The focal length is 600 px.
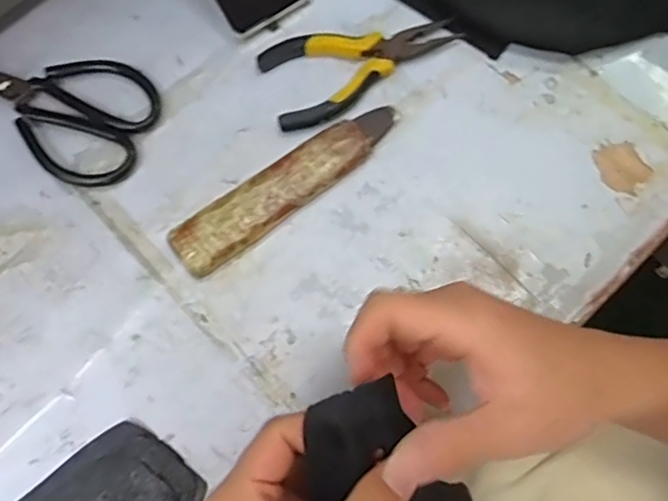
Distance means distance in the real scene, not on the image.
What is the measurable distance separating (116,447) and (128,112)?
243 millimetres

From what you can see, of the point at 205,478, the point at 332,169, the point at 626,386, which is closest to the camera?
the point at 626,386

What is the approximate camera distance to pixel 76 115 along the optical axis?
449 mm

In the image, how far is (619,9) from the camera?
0.460m

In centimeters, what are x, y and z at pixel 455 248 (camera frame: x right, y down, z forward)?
(8.8, -0.1, 43.9)

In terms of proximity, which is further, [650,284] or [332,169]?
[650,284]

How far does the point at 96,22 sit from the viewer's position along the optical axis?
0.483 meters

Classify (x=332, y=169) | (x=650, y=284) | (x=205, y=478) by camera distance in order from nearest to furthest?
(x=205, y=478), (x=332, y=169), (x=650, y=284)

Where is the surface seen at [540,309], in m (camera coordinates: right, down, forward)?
(0.147, 0.042, 0.430)

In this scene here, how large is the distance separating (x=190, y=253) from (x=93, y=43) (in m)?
0.196

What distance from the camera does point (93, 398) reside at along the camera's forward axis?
0.411 metres

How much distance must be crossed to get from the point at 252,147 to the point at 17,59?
19.7 centimetres

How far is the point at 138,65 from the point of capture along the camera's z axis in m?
0.473

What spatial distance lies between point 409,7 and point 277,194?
19.3 cm

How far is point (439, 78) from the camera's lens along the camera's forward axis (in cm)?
46.8

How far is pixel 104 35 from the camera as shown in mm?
479

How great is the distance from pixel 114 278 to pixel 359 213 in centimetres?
18.3

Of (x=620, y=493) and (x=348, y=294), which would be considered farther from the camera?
(x=620, y=493)

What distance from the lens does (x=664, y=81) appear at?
47.3cm

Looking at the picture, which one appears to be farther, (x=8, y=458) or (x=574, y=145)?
(x=574, y=145)

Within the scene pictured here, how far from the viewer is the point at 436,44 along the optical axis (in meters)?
0.465

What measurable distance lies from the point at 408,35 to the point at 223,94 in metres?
0.151

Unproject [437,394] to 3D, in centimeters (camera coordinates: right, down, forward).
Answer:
(6.0, 8.4, 35.1)
